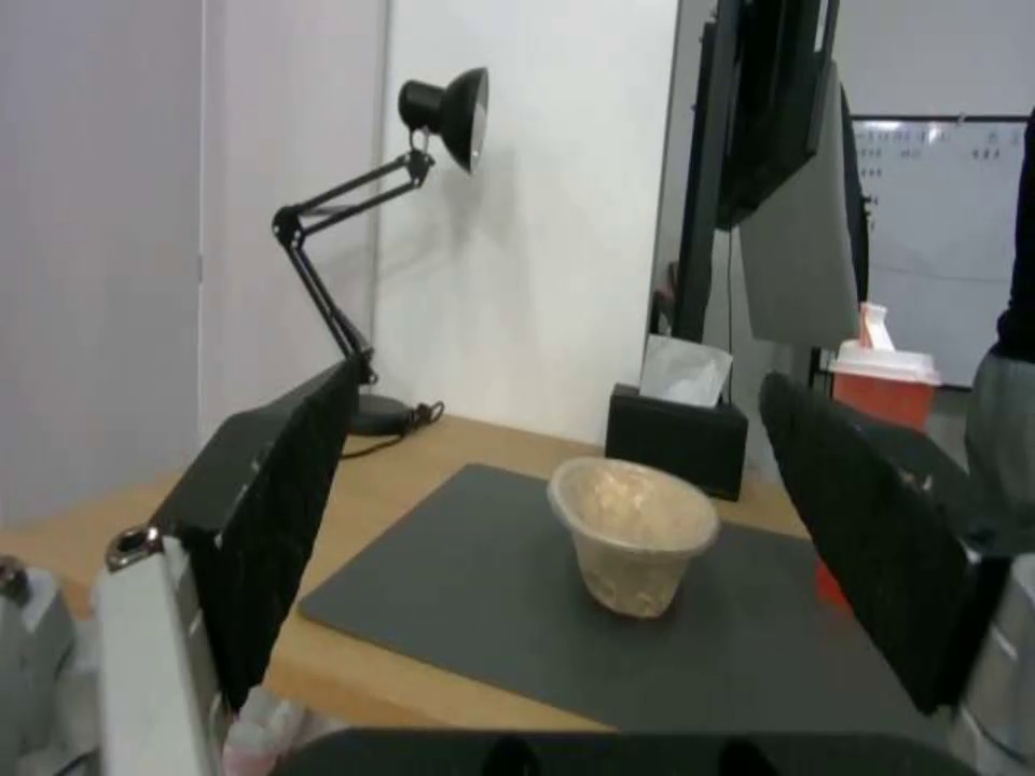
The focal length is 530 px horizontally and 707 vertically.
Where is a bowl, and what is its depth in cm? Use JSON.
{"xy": [637, 521], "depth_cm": 53.9}
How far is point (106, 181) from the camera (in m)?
0.91
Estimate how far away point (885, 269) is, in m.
2.52
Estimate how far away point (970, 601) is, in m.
0.08
